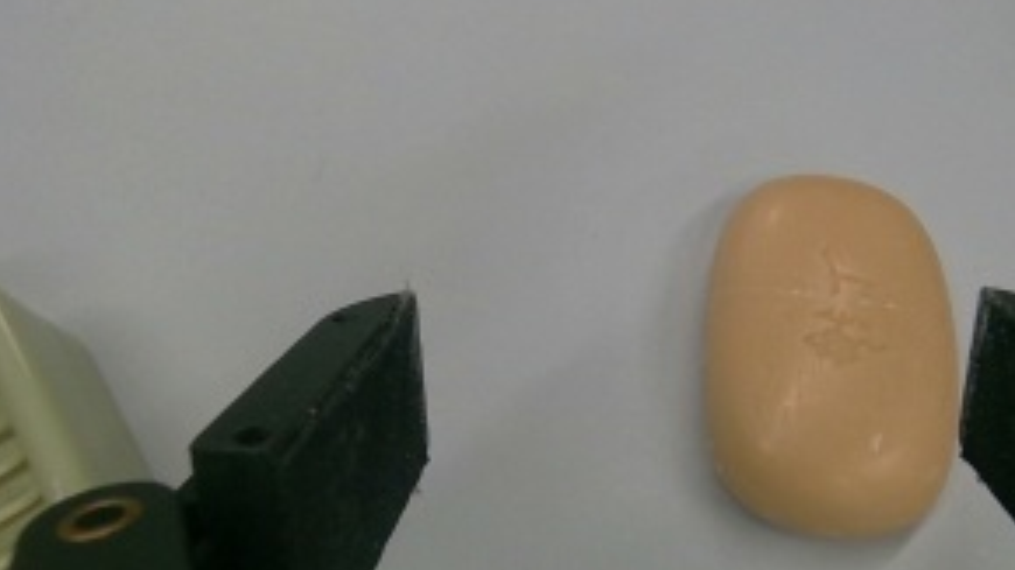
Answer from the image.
Side to side, the width of the soap is about 5.4 cm.
The camera is separated from the soap by 16.3 cm.
